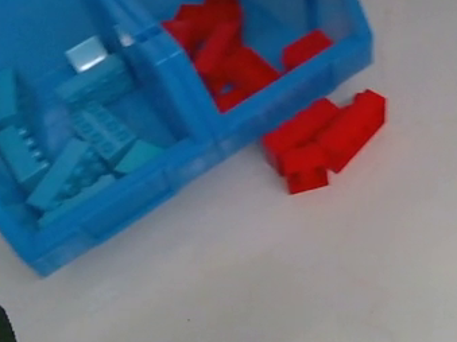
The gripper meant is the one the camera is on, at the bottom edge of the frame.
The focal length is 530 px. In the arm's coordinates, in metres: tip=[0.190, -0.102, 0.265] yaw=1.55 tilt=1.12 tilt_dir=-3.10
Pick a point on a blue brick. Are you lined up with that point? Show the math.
Blue brick: at (24, 159)
Where the gripper would land, going straight down: below the picture
Error right in the picture ≈ -0.227 m
Error up in the picture ≈ 0.218 m
Picture right, in the arm's axes = (cos(yaw), sin(yaw)) = (cos(1.55), sin(1.55)) = (0.021, 1.000)
Picture up, in the arm's axes = (-sin(yaw), cos(yaw)) = (-1.000, 0.021)
Move = error right × picture right + error up × picture up = -0.227 × (0.021, 1.000) + 0.218 × (-1.000, 0.021) = (-0.223, -0.222) m
Goal = tip + move = (0.190, -0.102) + (-0.223, -0.222) = (-0.033, -0.324) m
Distance to move = √((-0.223)² + (-0.222)²) = 0.315 m
Lined up (within 0.02 m)? 0.315 ≥ 0.02, so no
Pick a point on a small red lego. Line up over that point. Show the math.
Small red lego: at (306, 47)
Where the gripper would land, going straight down: below the picture
Error right in the picture ≈ 0.006 m
Error up in the picture ≈ 0.306 m
Picture right, in the arm's axes = (cos(yaw), sin(yaw)) = (cos(1.55), sin(1.55)) = (0.021, 1.000)
Picture up, in the arm's axes = (-sin(yaw), cos(yaw)) = (-1.000, 0.021)
Move = error right × picture right + error up × picture up = 0.006 × (0.021, 1.000) + 0.306 × (-1.000, 0.021) = (-0.306, 0.012) m
Goal = tip + move = (0.190, -0.102) + (-0.306, 0.012) = (-0.116, -0.090) m
Distance to move = √((-0.306)² + 0.012²) = 0.306 m
Lined up before moving (within 0.02 m)? 0.306 ≥ 0.02, so no
